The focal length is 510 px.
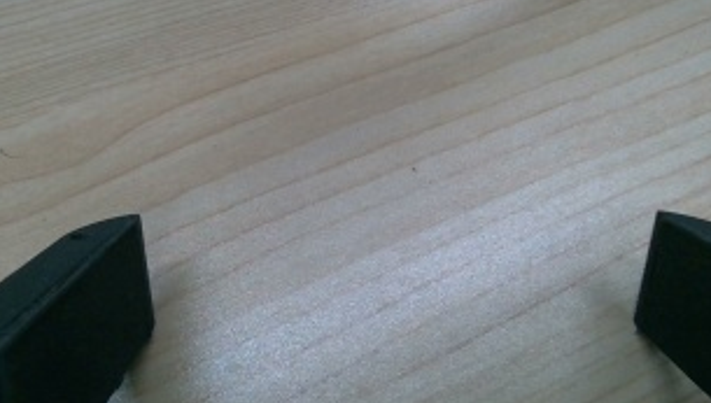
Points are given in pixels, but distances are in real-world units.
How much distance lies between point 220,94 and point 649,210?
5.0 centimetres

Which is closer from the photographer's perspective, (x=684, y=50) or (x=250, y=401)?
(x=250, y=401)

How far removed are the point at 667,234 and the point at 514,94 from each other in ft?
0.086

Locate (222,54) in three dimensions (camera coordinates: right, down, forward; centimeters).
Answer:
(-1.7, -1.9, 6.4)

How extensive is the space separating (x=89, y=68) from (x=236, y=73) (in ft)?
0.061

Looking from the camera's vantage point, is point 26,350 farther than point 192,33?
No

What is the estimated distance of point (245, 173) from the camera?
56mm

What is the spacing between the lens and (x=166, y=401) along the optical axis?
45mm

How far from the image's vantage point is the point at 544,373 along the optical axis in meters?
0.048

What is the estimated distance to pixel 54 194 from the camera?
0.178 feet

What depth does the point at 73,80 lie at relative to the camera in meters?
0.061

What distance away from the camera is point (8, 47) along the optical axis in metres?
0.063

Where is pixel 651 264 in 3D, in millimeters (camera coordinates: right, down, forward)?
(25, 5, 44)

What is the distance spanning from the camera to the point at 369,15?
0.067 meters

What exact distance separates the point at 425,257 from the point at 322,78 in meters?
0.026

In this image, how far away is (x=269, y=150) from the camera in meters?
0.057

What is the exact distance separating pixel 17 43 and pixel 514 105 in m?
0.063

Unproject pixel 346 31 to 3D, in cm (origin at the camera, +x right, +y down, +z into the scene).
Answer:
(-0.1, -2.2, 6.6)

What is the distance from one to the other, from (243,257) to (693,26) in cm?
6.5

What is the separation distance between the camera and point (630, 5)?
69 mm
